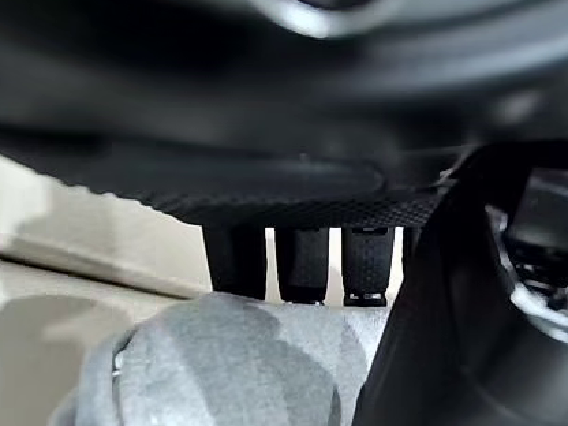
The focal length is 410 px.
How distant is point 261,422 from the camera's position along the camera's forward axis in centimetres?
8.3

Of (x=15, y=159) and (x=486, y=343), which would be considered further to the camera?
(x=15, y=159)

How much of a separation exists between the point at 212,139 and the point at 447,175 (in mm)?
36

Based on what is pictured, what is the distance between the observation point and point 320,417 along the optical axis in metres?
0.082

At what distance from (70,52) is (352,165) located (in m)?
0.037

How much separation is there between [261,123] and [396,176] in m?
0.022

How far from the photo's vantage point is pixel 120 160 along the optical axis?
0.068 m

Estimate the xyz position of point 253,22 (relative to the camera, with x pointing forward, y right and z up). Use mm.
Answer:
(51, -3, 21)

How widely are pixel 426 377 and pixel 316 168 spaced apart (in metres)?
0.037

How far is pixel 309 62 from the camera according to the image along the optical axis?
0.052m

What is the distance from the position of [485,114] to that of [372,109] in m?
0.015

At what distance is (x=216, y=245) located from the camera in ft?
0.344

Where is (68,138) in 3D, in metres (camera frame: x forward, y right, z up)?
(0.066, -0.030, 0.010)

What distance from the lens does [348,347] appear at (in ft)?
0.320

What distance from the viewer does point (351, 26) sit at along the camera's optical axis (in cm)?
5.0

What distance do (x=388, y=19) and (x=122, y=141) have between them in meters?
0.040

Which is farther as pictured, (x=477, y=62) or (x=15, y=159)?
(x=15, y=159)

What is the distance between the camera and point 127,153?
6.7cm

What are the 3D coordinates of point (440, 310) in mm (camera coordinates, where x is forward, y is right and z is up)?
(59, 24, -15)

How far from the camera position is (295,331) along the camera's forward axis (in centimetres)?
9.8
